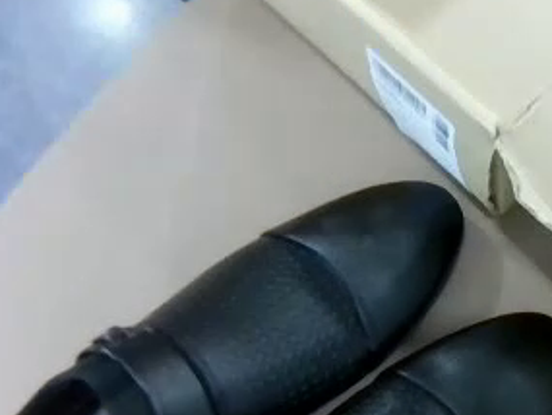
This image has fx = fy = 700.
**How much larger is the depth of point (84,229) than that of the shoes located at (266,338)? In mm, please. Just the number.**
107

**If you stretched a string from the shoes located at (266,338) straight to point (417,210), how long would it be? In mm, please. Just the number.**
90

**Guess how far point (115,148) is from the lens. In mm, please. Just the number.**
406

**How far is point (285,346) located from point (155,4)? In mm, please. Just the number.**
1370

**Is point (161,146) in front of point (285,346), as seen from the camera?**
No

